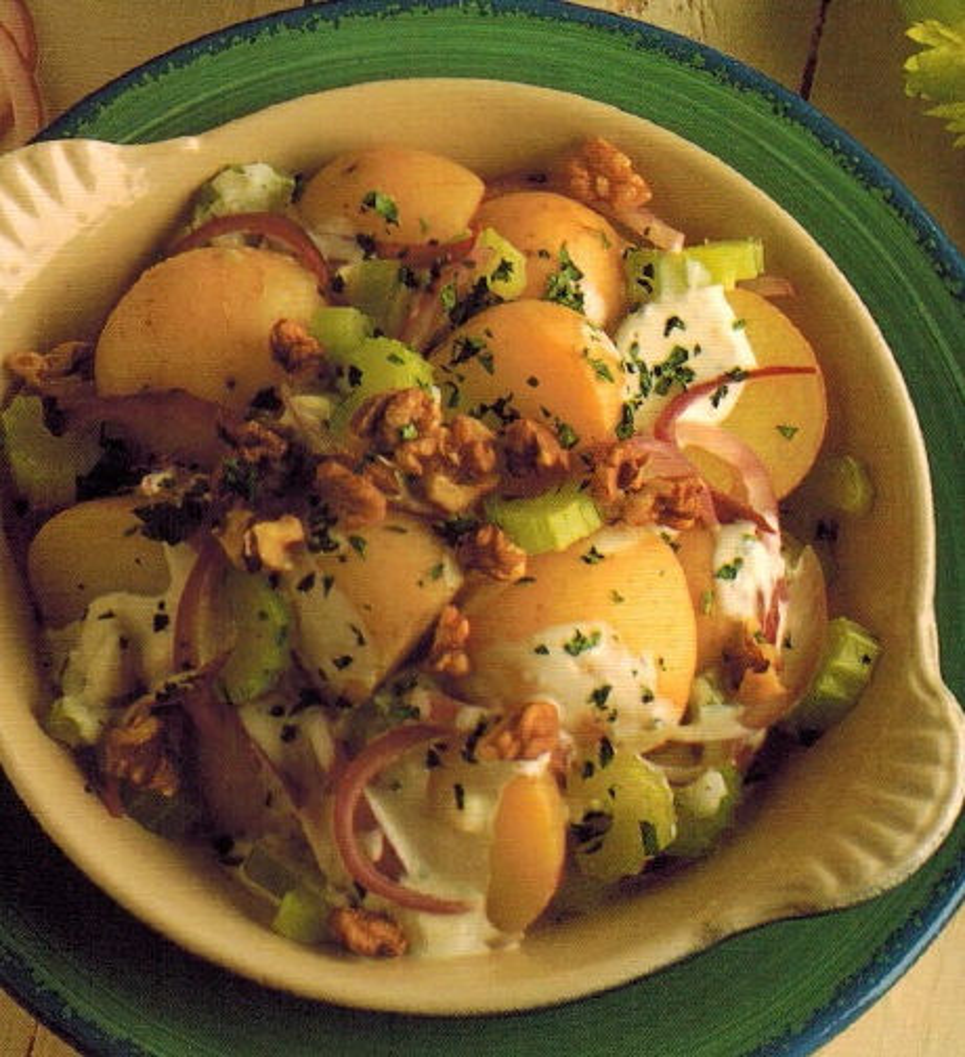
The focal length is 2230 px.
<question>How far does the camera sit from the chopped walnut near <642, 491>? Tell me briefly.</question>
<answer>The distance between the lens and the chopped walnut near <642, 491> is 43.2 cm.</answer>
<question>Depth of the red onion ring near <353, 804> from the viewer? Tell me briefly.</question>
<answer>The red onion ring near <353, 804> is at a depth of 43.0 cm.</answer>
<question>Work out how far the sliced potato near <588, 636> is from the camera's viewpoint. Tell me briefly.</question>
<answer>The sliced potato near <588, 636> has a depth from the camera of 42.9 cm.</answer>
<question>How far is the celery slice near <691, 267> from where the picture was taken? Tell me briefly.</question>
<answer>Seen from the camera, the celery slice near <691, 267> lies at a depth of 47.5 cm.</answer>
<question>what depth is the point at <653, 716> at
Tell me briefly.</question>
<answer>In camera coordinates, the point at <653, 716> has a depth of 43.7 cm.</answer>
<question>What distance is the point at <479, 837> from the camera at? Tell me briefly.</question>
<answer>From the viewpoint of this photo, the point at <479, 837> is 43.3 cm away.</answer>
